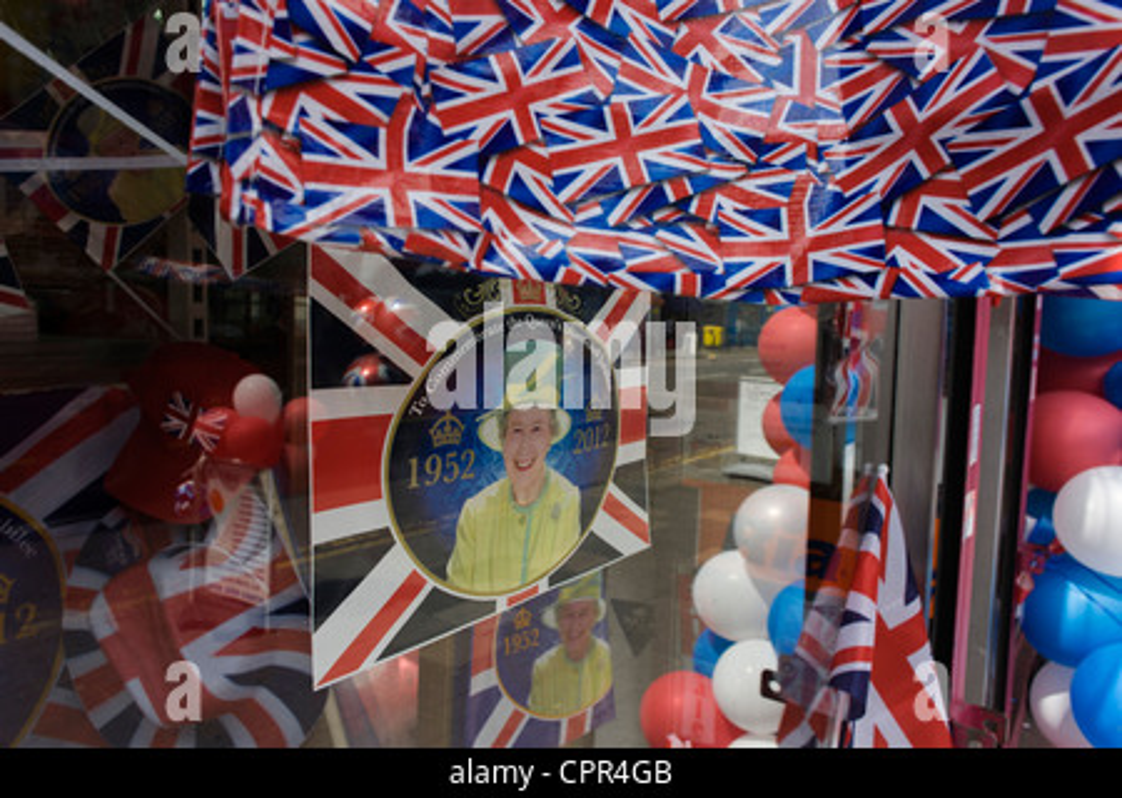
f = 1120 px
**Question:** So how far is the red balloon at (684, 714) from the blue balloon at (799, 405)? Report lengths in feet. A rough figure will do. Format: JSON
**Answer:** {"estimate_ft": 2}

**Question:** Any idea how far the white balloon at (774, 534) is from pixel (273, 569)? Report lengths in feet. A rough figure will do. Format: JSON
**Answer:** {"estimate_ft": 4}

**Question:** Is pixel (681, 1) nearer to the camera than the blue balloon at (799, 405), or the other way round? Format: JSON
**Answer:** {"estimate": "pixel (681, 1)"}

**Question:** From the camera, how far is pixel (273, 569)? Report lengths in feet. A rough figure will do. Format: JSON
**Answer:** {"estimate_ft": 5}

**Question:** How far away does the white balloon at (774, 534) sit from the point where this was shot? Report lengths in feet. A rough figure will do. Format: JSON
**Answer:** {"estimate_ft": 8}

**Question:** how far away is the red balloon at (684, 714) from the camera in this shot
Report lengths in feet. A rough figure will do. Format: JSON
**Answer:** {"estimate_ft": 8}

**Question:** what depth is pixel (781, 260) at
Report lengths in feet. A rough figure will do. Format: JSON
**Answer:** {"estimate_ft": 6}

